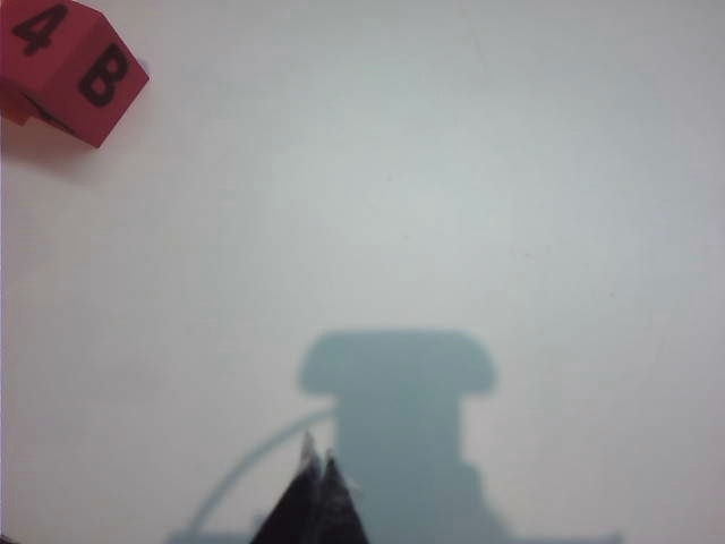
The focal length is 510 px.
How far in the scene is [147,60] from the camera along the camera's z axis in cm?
30.3

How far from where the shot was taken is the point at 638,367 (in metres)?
0.233

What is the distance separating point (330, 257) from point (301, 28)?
0.143m

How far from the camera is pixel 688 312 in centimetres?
23.9

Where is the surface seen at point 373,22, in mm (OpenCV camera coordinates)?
(2, -144, 301)

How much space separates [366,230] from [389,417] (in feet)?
0.302

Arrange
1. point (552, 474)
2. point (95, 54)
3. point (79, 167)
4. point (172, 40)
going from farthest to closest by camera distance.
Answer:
point (172, 40)
point (79, 167)
point (95, 54)
point (552, 474)

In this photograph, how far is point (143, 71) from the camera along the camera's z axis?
0.953 ft

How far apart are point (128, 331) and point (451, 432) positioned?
162mm

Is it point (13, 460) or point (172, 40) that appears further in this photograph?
point (172, 40)

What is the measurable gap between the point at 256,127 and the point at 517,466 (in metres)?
0.215

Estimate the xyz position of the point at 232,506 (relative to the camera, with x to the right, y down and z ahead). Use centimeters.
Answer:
(-6.0, 10.3, 22.7)

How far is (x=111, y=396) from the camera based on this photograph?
0.245 m

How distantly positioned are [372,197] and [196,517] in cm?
17.0

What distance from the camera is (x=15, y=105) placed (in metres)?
0.285

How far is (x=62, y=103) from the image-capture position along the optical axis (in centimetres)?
25.4

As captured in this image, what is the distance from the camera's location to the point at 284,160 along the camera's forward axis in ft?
0.909

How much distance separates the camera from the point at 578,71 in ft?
0.922

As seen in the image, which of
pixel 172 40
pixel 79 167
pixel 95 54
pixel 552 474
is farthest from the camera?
pixel 172 40

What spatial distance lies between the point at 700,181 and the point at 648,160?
2.7cm

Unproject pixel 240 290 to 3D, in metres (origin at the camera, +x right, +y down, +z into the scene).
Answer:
(-0.064, 0.010, 0.257)

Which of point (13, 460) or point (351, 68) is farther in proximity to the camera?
point (351, 68)

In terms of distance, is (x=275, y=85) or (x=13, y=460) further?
(x=275, y=85)
